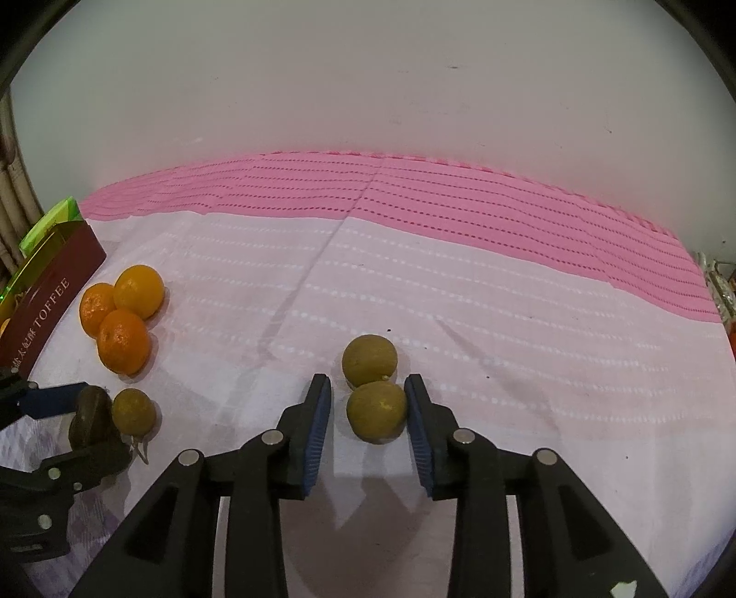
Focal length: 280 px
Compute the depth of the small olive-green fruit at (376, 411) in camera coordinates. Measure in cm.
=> 11 cm, roughly.
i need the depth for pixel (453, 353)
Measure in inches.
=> Its depth is about 6 in.
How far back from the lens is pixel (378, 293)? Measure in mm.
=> Roughly 181 mm from the viewpoint.
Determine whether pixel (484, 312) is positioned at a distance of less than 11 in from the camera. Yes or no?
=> Yes
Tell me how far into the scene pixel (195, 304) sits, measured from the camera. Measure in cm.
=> About 18 cm.
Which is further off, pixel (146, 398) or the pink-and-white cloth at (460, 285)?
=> The pink-and-white cloth at (460, 285) is farther.
